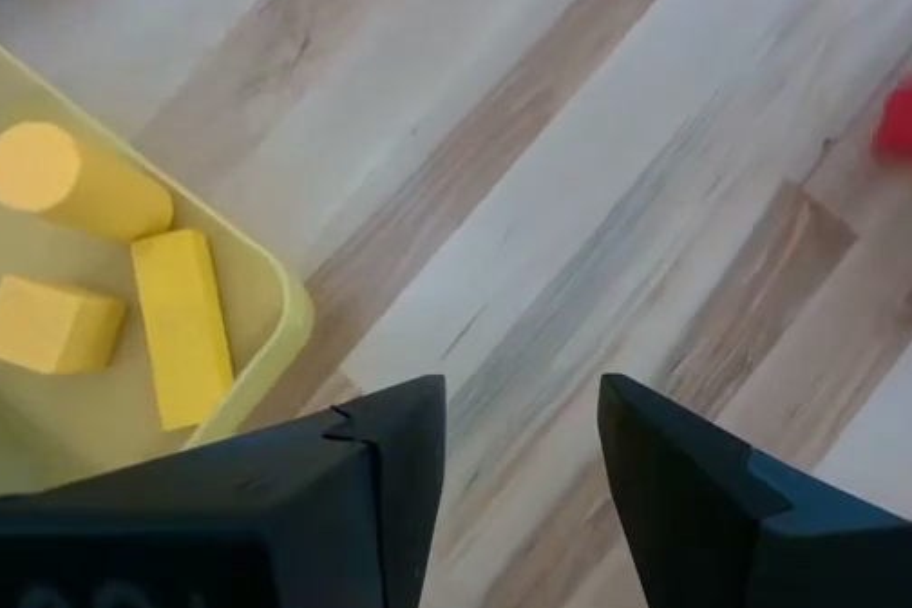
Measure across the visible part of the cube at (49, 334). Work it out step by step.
True size ~ 3.2 cm
Edge pixels: (38, 372), (64, 285)
Size in the image = sqrt((64 - 38)**2 + (372 - 285)**2) = 91 px
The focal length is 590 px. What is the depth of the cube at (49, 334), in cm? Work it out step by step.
Depth = focal length * true size / size in the image = 590 * 3.2 / 91 = 20.7 cm
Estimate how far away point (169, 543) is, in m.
0.035
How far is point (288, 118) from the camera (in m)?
0.250
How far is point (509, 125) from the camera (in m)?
0.250
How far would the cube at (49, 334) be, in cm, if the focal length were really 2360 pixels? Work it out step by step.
Depth = focal length * true size / size in the image = 2360 * 3.2 / 91 = 83.0 cm
